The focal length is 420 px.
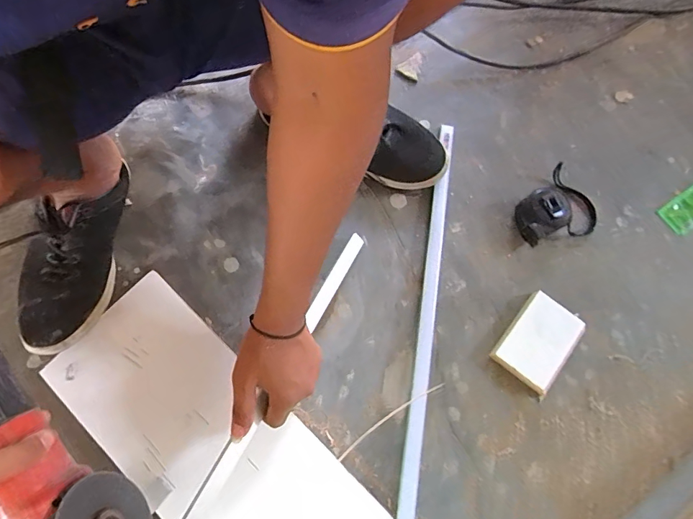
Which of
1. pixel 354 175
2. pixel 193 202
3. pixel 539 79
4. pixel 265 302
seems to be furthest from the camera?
pixel 539 79

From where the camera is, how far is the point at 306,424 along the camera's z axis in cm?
48.2

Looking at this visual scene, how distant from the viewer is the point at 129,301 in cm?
48.2

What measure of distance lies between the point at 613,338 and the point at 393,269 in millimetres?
272

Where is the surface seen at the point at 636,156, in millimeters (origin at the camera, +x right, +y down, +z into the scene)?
(384, -138, 605)

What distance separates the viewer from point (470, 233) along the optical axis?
1.880 ft

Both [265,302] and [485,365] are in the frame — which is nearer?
[265,302]

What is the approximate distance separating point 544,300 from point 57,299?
56.4cm

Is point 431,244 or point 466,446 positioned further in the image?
point 431,244

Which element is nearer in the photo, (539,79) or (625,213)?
(625,213)

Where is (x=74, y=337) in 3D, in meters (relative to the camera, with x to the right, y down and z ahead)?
(-0.307, 0.088, 0.450)

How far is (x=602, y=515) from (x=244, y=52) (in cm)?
61.7

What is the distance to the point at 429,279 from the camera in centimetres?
54.2

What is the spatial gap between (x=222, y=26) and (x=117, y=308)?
0.33 meters

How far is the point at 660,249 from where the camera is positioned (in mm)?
570

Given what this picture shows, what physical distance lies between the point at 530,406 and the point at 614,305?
16.1cm

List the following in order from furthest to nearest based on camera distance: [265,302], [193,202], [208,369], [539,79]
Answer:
[539,79] > [193,202] > [208,369] > [265,302]

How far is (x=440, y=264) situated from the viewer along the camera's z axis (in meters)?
0.55

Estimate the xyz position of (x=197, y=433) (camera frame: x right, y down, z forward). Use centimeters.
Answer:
(-16.6, 19.4, 45.6)

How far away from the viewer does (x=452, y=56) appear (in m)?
0.64

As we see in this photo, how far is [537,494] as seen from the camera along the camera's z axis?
487 millimetres

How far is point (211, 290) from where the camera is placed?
20.52 inches

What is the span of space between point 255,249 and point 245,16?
27.4 centimetres
